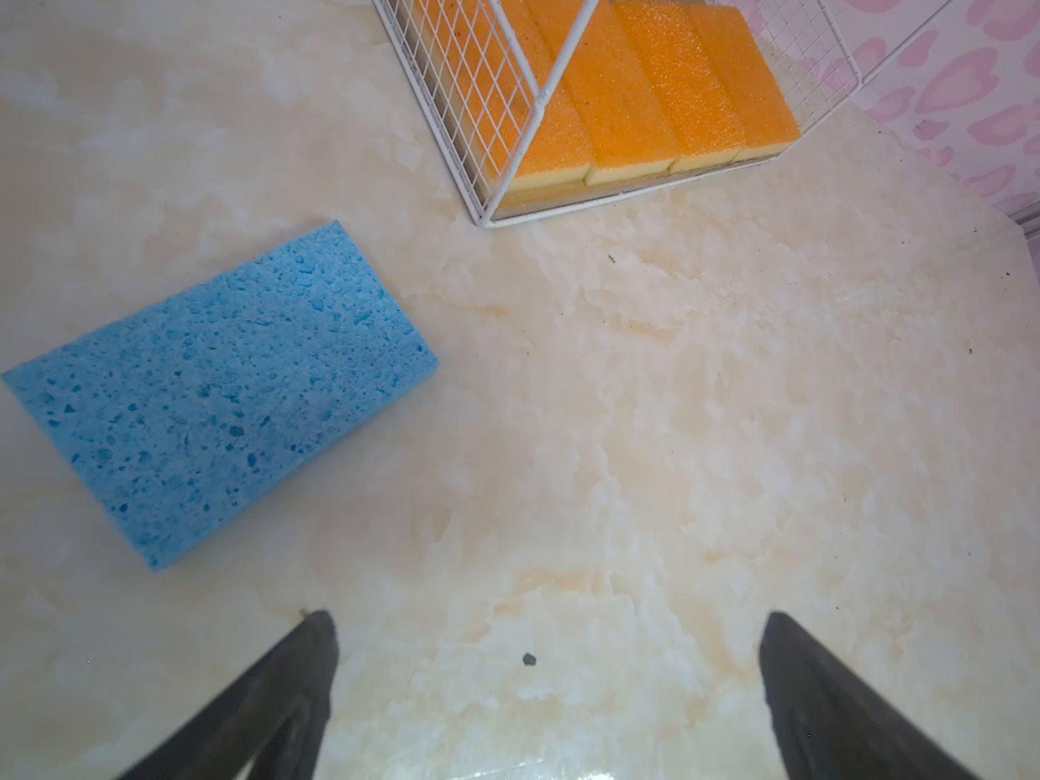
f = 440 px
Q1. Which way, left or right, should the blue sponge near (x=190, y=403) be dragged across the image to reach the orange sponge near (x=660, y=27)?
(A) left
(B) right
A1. B

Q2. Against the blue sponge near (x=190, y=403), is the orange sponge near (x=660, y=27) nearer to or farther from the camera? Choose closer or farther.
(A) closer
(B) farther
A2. B

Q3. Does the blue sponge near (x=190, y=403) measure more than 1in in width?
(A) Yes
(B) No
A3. A

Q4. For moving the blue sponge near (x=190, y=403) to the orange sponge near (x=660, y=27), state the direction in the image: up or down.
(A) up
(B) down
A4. A

